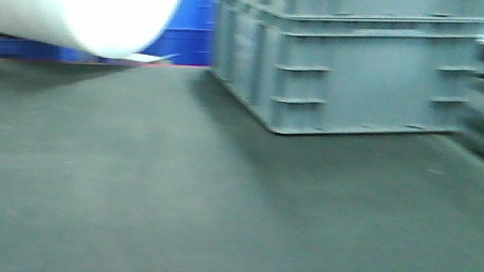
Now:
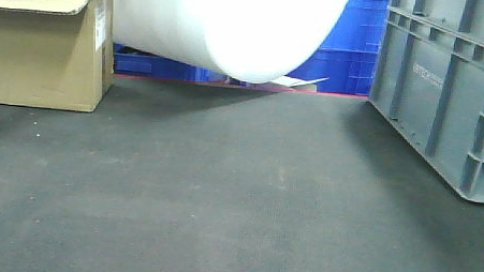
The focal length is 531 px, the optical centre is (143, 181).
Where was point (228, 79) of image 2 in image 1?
[90, 57]
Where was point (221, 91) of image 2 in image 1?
[85, 68]
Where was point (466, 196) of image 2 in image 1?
[276, 130]
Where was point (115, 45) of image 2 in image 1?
out of view
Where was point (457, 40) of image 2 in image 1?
[261, 11]
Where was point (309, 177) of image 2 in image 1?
[162, 127]
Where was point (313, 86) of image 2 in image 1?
[167, 60]
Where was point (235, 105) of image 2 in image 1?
[98, 78]
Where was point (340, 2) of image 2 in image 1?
out of view
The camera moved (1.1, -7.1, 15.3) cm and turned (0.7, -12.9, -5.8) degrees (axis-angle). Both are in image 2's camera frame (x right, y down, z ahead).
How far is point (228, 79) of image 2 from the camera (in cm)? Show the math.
Same point in image 1: (90, 57)
Lens distortion: small
Corrected for the turn = (90, 57) rotated by (-0.7, 12.9, 5.8) degrees = (222, 65)
Disparity in y = 65 - 79 = -14 px
Pixels from centre = 65 - 181 = -116 px
Depth = (focal length × move down - pixels from centre × move ahead) / disparity = (531 × (-7.1) - (-116) × 15.3) / (-14) = (-3770.1 - (-1774.8)) / (-14) = -1995.3 / (-14) = 142.5 cm
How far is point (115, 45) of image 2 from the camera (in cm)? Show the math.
Same point in image 1: out of view, so can't triangulate
Depth by eye ≈ 148.7 cm
